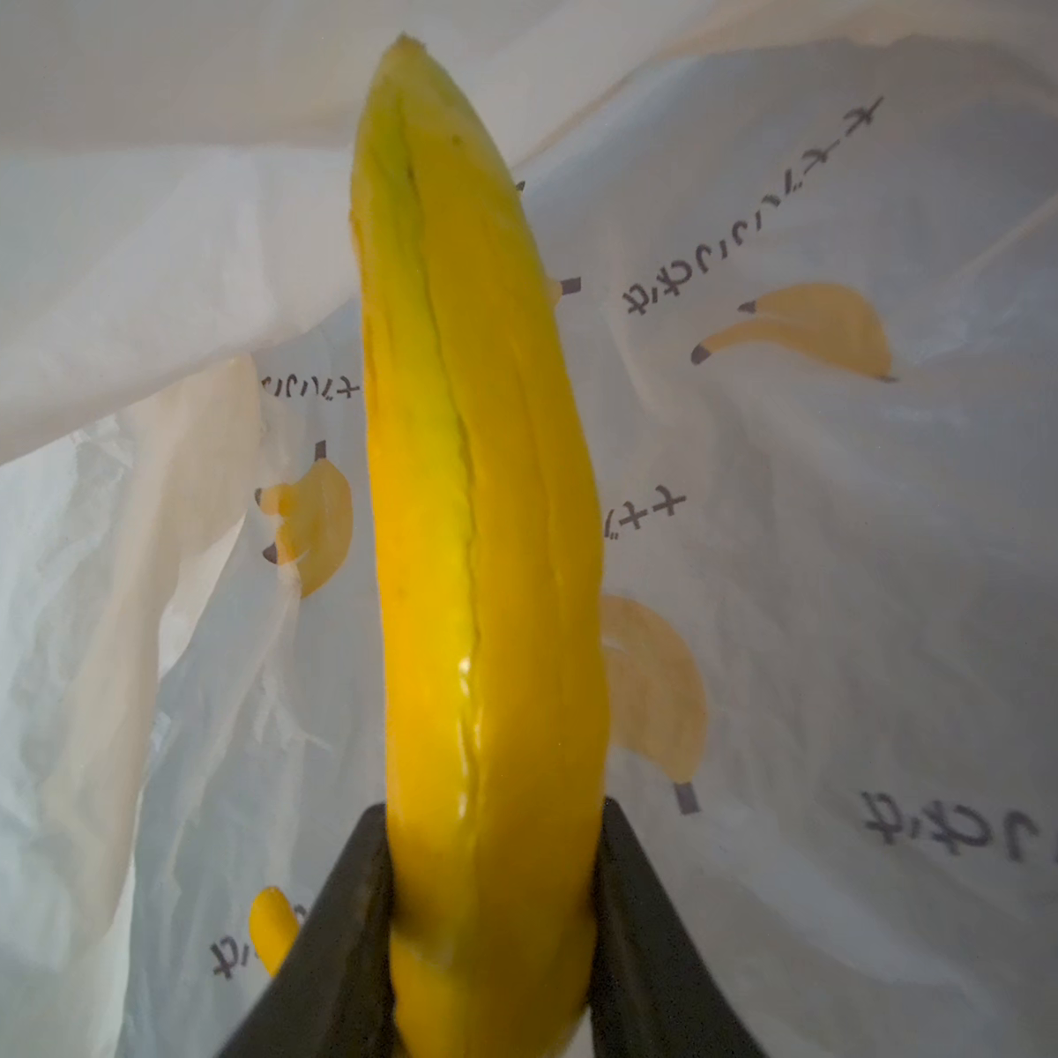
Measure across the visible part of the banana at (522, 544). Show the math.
Physical size ~ 3.0 cm
Endpoints: (376, 552), (602, 540)
Apparent size = sqrt((602 - 376)**2 + (552 - 540)**2) = 226 px
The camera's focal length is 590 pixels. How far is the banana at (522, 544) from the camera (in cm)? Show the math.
Depth = focal length * physical size / apparent size = 590 * 3.0 / 226 = 7.8 cm
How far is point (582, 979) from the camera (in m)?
0.078
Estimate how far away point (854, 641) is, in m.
0.159
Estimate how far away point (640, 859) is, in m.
0.083
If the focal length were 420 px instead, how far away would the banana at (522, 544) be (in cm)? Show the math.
Depth = focal length * physical size / apparent size = 420 * 3.0 / 226 = 5.6 cm
